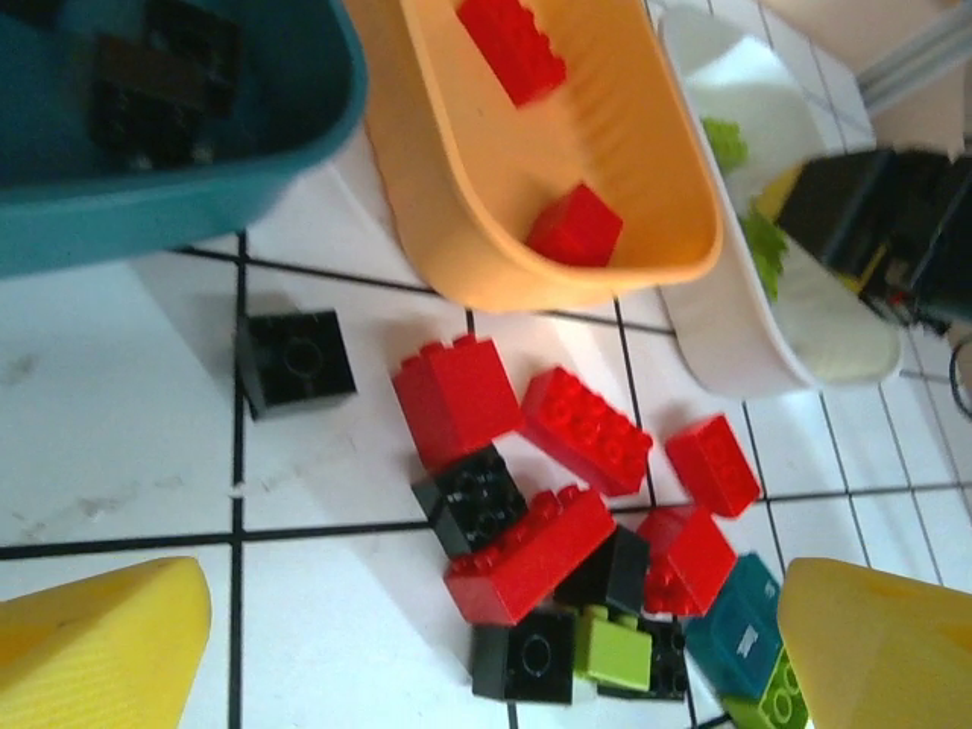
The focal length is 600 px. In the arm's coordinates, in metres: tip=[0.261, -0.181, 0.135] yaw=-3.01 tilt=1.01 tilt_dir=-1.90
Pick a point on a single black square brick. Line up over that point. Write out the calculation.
Single black square brick: pixel (296, 360)
Spot straight below the gripper: (262, 603)
Offset right in the image ≈ -0.005 m (measured parallel to the ground, though from here the point appears right of the landing spot)
Offset up in the image ≈ 0.074 m
Image right, in the arm's axes = (cos(yaw), sin(yaw)) = (cos(-3.01), sin(-3.01)) = (-0.991, -0.131)
Image up, in the arm's axes = (-sin(yaw), cos(yaw)) = (0.131, -0.991)
Move = offset right × image right + offset up × image up = -0.005 × (-0.991, -0.131) + 0.074 × (0.131, -0.991) = (0.015, -0.073) m
New position = tip + move = (0.261, -0.181) + (0.015, -0.073) = (0.276, -0.254) m
Distance to move = √(0.015² + (-0.073)²) = 0.075 m
Lined up already (within 0.02 m)? 0.075 ≥ 0.02, so no
